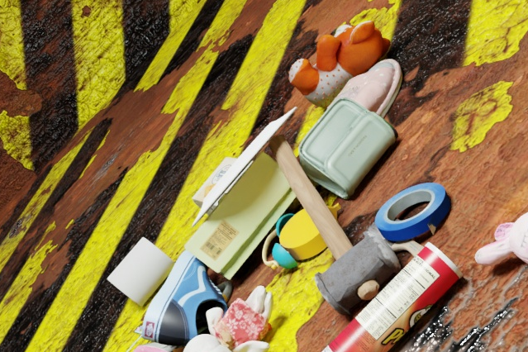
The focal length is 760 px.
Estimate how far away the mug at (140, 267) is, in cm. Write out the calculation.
Opposite edges: (160, 249), (123, 293)
Actual span ≈ 10.4 cm
Apparent span = √((160 − 123)² + (293 − 249)²) = 57 px
Depth = focal length × actual span / apparent span = 760 × 10.4 / 57 = 138.7 cm
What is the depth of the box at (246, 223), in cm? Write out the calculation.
Opposite edges: (281, 171), (204, 263)
Actual span ≈ 18.0 cm
Apparent span = √((281 − 204)² + (263 − 171)²) = 120 px
Depth = focal length × actual span / apparent span = 760 × 18.0 / 120 = 114.0 cm
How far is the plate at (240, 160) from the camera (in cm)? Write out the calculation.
Opposite edges: (293, 107), (194, 225)
Actual span ≈ 23.7 cm
Apparent span = √((293 − 194)² + (225 − 107)²) = 154 px
Depth = focal length × actual span / apparent span = 760 × 23.7 / 154 = 117.0 cm
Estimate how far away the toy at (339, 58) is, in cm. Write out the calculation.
Opposite edges: (297, 90), (373, 22)
Actual span ≈ 17.8 cm
Apparent span = √((373 − 297)² + (90 − 22)²) = 102 px
Depth = focal length × actual span / apparent span = 760 × 17.8 / 102 = 132.6 cm
